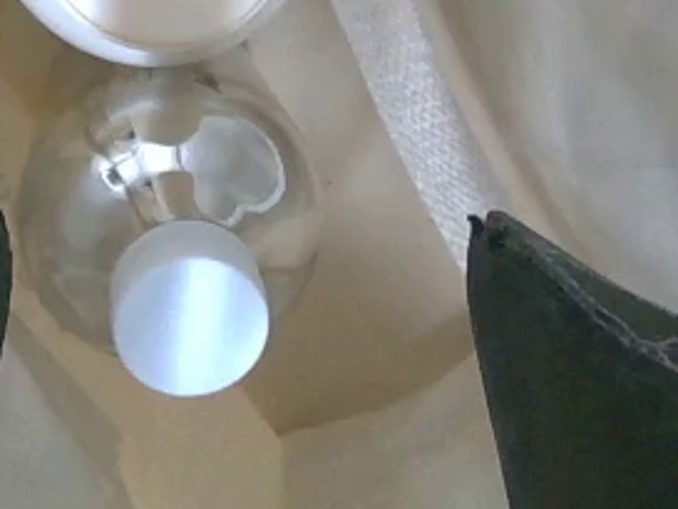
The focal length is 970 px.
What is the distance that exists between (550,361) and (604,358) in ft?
0.054

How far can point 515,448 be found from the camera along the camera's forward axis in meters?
0.131

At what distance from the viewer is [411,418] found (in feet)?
1.096

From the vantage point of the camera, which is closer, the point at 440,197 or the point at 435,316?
the point at 440,197

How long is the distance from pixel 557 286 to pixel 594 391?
1.5cm

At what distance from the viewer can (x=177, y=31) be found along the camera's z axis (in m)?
0.168

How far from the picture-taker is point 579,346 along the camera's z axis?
105mm

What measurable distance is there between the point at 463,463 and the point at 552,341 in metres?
0.201

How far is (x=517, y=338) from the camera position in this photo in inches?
5.02

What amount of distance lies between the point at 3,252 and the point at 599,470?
9.0cm

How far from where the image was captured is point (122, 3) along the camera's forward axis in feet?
0.538

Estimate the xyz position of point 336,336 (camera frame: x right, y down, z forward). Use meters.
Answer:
(-0.002, 0.030, 0.373)

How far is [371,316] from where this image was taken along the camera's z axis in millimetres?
376

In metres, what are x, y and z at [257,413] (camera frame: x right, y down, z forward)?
(-0.030, 0.056, 0.358)

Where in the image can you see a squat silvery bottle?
(175, 219)

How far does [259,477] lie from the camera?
1.089 feet
